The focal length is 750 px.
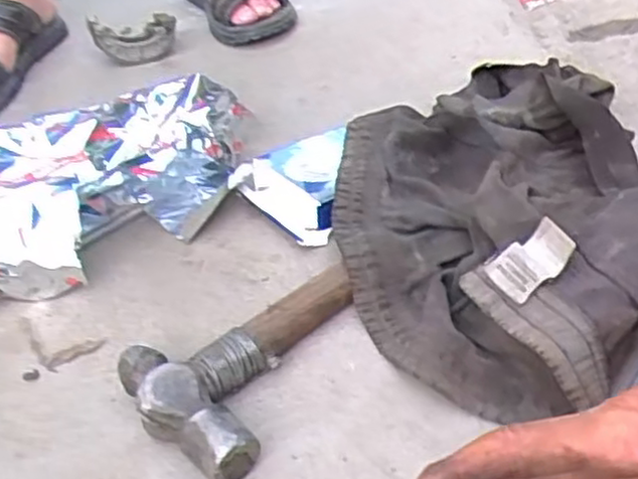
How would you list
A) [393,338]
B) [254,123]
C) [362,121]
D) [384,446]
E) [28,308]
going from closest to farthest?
[384,446], [393,338], [28,308], [362,121], [254,123]

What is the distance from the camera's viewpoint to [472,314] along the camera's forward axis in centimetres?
53.3

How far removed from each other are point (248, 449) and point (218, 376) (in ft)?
0.202

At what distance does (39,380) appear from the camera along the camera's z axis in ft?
1.812

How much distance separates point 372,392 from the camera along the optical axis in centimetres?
51.3

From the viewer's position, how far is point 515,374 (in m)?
0.511

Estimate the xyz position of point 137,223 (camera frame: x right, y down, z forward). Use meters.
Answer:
(-0.167, -0.014, 0.685)

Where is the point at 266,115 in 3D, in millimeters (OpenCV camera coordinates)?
(-57, -134, 802)

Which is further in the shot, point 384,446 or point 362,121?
point 362,121

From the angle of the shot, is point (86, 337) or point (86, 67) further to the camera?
point (86, 67)

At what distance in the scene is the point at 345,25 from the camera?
974 millimetres

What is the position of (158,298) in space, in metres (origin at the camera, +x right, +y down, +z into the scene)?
(-0.131, 0.048, 0.611)

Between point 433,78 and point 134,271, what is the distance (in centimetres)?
42.0

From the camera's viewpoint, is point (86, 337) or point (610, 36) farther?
point (610, 36)

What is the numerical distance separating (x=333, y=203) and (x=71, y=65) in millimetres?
518

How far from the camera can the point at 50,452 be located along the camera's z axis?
500 millimetres

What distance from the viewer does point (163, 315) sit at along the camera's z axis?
1.936ft

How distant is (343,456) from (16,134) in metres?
0.492

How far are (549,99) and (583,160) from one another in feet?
0.225

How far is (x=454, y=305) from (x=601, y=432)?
26.6cm

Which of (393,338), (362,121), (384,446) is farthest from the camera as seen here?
(362,121)

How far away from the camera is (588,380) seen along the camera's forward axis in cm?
46.2

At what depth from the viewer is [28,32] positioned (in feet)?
3.037
